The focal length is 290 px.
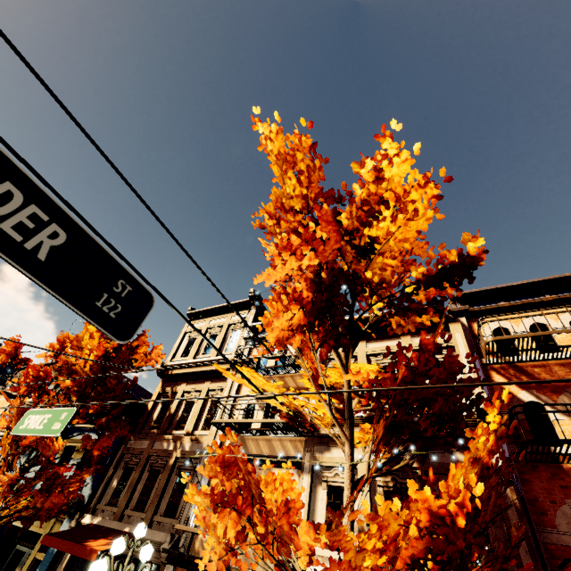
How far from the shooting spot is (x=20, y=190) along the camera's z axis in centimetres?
166

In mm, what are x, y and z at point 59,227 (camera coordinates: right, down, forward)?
(-1424, -368, 1798)

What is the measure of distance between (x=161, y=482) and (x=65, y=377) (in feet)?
18.4

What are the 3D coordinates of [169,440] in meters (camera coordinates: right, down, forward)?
(-4.93, 6.60, 12.18)

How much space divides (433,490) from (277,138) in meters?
6.25

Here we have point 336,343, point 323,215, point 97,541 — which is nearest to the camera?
point 323,215

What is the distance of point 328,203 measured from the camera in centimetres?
552

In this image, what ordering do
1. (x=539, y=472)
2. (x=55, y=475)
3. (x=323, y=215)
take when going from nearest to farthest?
(x=323, y=215), (x=539, y=472), (x=55, y=475)

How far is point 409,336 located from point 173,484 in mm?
10424

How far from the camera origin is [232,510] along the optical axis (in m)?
4.57

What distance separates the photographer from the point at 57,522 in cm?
1159

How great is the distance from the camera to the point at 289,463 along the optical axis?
22.2ft

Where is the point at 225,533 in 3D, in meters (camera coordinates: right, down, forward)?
(-0.84, 3.47, 4.00)

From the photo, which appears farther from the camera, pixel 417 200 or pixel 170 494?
pixel 170 494

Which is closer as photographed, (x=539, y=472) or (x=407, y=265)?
(x=407, y=265)

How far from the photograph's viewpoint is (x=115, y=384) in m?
11.4

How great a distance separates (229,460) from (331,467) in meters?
5.55

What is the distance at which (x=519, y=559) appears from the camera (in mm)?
5688

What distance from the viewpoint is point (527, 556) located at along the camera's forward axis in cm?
568

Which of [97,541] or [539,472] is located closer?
[539,472]

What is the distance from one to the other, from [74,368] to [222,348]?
632 centimetres

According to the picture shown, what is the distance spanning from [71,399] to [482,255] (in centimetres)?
1479

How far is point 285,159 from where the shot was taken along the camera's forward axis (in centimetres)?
566
